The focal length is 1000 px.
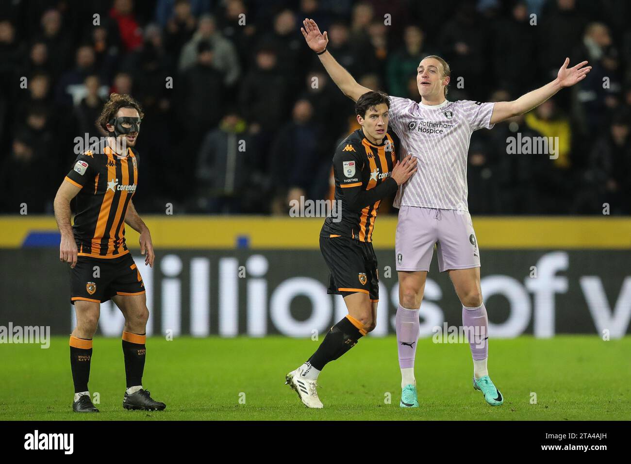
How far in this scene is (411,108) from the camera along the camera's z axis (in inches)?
289

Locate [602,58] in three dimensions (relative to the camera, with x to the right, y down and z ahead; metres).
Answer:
(3.92, -2.36, 13.65)

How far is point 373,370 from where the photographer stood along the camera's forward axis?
31.6ft

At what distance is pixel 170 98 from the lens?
44.5ft

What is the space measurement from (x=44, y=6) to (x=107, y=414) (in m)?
9.27

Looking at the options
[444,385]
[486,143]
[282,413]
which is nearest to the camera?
[282,413]

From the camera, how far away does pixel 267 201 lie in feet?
42.7

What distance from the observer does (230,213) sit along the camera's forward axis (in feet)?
42.5

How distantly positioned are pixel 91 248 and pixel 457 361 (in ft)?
15.1

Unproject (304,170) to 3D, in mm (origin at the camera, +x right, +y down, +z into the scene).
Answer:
(-141, -802, 12938)

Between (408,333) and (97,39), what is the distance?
8481mm

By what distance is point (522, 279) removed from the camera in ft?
38.9

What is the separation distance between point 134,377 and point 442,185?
2598 mm

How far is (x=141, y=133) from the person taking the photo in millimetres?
13188

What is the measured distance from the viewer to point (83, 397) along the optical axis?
6.91 meters

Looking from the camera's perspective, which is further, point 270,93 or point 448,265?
point 270,93

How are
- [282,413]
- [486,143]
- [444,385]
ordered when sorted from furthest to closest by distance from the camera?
[486,143]
[444,385]
[282,413]

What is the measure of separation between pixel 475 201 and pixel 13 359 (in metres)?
5.83

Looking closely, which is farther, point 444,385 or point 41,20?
point 41,20

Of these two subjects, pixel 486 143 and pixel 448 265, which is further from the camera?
pixel 486 143

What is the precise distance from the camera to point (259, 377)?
9.10m

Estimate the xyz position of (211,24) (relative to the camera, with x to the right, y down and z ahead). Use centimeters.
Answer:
(-144, -288, 1388)
